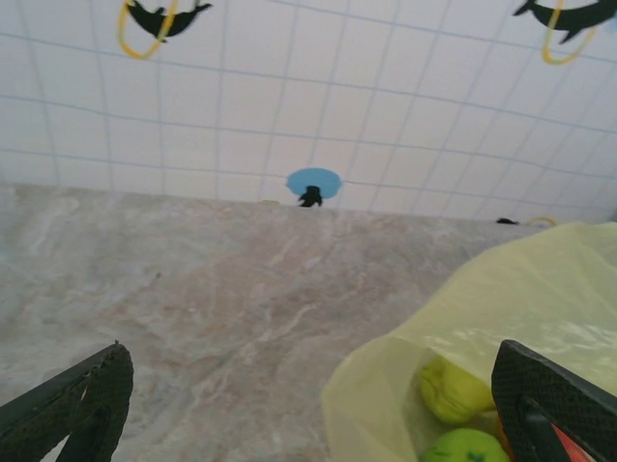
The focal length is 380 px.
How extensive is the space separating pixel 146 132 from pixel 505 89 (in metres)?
0.52

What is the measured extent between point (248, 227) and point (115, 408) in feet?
1.52

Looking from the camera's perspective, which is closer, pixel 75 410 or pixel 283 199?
pixel 75 410

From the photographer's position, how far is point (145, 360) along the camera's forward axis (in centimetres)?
36.7

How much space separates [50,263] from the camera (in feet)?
1.42

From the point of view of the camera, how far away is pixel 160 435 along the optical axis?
0.32 meters

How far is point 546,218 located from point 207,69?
0.67m

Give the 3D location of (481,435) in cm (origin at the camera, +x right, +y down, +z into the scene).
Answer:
(14.5, 17.1, 31.4)

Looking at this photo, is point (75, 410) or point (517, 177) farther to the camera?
point (517, 177)

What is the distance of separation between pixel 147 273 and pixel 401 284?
1.074ft

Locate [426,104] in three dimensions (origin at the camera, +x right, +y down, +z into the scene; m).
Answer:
(0.172, -0.182, 0.548)

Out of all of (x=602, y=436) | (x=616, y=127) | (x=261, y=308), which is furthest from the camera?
(x=616, y=127)

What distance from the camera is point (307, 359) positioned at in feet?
1.33

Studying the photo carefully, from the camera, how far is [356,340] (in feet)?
1.42

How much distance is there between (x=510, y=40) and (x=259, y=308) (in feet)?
1.57

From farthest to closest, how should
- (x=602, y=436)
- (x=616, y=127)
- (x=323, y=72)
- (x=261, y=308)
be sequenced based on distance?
(x=616, y=127), (x=323, y=72), (x=261, y=308), (x=602, y=436)

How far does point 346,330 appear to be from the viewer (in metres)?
0.44

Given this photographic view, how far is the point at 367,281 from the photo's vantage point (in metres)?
0.51

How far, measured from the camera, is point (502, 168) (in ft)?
2.10

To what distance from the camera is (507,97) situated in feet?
1.82

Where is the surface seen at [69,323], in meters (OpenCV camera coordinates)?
(-0.244, 0.094, 0.381)

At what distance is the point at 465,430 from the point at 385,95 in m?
0.42

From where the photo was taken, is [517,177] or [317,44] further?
[517,177]
